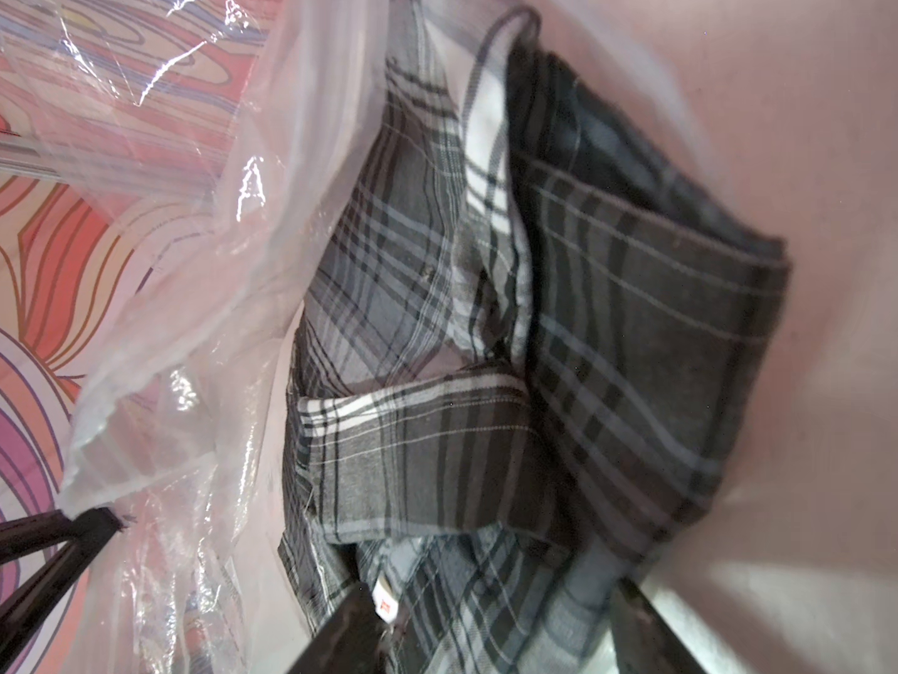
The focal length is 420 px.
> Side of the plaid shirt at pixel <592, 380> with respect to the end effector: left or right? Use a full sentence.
Relative to my fingers, the plaid shirt at pixel <592, 380> is on my right.
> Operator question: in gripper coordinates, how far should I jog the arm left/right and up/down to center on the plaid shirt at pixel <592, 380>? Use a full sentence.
To center the plaid shirt at pixel <592, 380> on the tool axis, the gripper moves 0.9 in right and 1.5 in up.
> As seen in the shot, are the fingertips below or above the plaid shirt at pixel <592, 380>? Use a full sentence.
In the shot, the fingertips are below the plaid shirt at pixel <592, 380>.
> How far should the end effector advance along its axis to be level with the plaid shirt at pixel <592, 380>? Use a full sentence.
In the pointing direction, the distance still to close between the jaws and the plaid shirt at pixel <592, 380> is 1.2 in.
